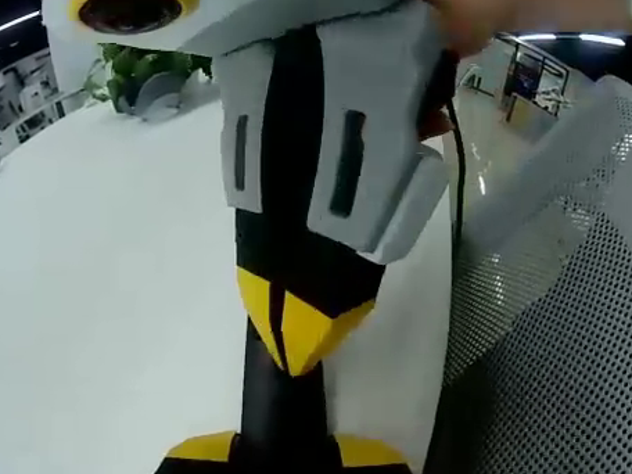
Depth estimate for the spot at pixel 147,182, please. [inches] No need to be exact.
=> Its depth is about 11 inches.
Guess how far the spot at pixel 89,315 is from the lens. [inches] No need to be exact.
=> The depth is 6 inches.
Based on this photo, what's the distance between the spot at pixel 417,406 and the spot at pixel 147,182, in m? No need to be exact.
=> Just about 0.31 metres.
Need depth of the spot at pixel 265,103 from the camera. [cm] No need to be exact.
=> It's about 8 centimetres away.
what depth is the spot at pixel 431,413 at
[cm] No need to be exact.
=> 12 centimetres.
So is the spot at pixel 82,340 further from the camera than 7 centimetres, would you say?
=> Yes.
